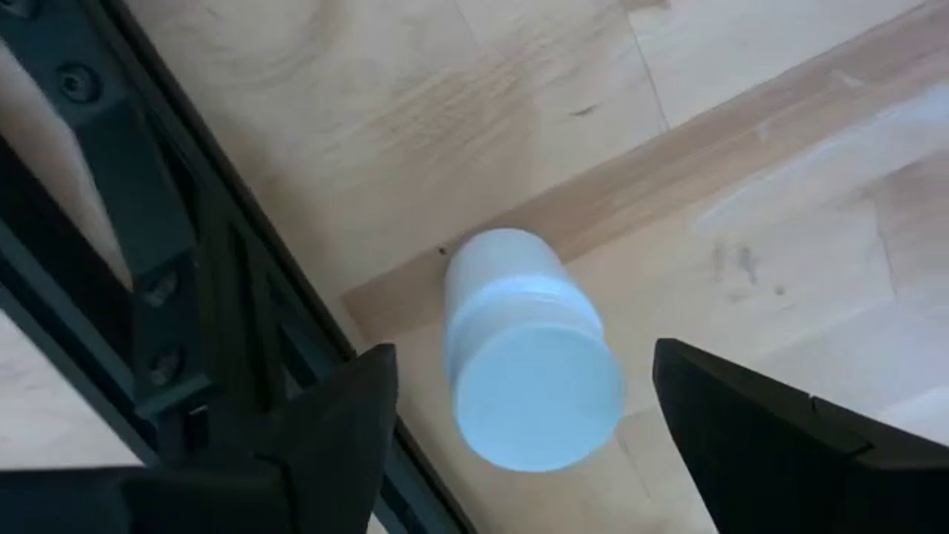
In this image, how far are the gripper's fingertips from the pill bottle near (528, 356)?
8 mm.
